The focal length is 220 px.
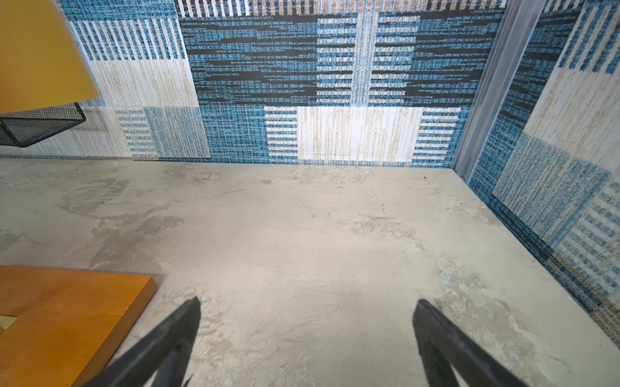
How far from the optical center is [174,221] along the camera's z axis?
12.92 inches

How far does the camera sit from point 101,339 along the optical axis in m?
0.181

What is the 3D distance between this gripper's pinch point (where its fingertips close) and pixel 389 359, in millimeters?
142

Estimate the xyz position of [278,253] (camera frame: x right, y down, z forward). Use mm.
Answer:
(-36, 75, 276)

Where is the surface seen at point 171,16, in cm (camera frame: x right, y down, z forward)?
(-24.4, -29.5, 39.3)

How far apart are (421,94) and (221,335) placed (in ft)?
1.573

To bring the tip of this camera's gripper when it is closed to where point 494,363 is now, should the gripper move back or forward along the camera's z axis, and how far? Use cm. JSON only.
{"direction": "back", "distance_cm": 3.1}

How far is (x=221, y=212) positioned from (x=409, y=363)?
0.293 m

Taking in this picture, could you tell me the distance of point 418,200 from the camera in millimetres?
363

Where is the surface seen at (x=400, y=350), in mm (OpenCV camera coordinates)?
(82, 130, 189)

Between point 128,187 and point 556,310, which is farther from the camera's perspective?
point 128,187

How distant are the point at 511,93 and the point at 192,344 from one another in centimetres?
52.7

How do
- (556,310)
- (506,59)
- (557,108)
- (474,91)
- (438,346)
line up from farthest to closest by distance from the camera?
(474,91) > (506,59) > (557,108) > (556,310) > (438,346)

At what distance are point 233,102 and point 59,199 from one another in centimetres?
34.4

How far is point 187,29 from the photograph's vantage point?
1.317ft

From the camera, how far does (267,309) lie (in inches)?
8.65

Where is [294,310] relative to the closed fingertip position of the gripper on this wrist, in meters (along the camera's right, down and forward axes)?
(-0.012, 0.062, 0.124)

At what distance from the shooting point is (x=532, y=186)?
0.328 meters

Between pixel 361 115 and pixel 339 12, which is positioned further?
pixel 361 115

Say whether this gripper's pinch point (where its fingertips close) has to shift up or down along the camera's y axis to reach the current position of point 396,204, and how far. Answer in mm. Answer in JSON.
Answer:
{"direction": "up", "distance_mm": 29}

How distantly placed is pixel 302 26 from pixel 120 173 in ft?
1.478

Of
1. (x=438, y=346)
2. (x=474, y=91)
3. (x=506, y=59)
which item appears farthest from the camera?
(x=474, y=91)

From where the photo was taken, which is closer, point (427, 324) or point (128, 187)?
point (427, 324)

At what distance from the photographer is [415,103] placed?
43.1cm

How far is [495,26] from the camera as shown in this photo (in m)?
0.360

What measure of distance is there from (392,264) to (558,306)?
0.159m

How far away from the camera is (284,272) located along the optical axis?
0.833ft
